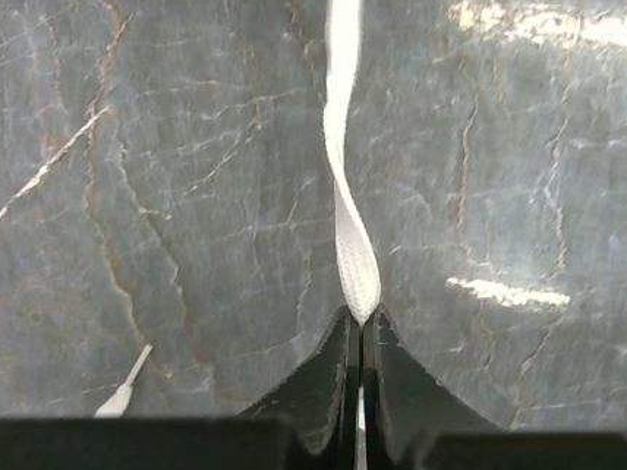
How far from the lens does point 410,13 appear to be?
0.198 meters

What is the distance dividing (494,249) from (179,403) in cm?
13.4

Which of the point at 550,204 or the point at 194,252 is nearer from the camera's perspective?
the point at 550,204

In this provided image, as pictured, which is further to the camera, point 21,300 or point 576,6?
point 21,300

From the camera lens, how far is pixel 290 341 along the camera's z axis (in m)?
0.218

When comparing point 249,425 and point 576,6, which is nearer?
point 249,425

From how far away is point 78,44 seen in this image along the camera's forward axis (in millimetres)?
216

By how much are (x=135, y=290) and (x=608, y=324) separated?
0.177 meters

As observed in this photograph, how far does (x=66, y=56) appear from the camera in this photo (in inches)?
8.57

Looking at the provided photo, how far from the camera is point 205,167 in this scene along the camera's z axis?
215mm

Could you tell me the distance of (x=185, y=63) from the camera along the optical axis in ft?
0.694

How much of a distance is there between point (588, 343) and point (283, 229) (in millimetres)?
120

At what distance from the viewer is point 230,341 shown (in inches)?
8.70

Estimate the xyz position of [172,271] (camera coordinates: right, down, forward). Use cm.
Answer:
(-5.3, 1.4, 22.1)

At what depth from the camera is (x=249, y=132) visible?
0.211 m

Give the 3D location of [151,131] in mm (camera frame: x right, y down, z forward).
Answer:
(-58, -38, 216)

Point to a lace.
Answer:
[340, 113]

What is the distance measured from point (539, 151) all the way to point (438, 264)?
0.054 metres
